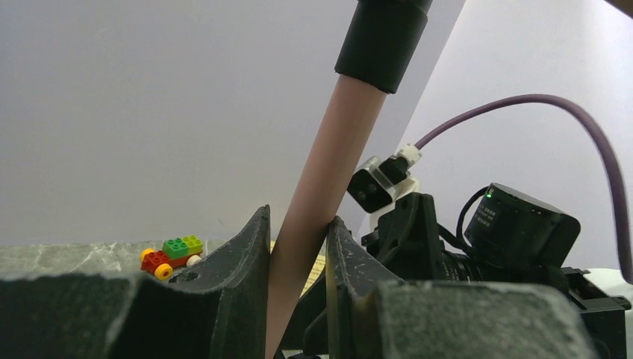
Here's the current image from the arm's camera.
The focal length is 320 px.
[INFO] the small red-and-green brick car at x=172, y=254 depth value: 557 millimetres.
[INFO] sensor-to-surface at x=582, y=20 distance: 656 millimetres.
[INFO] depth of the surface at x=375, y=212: 307 millimetres.
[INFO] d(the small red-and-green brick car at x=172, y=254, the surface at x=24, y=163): 254 millimetres.
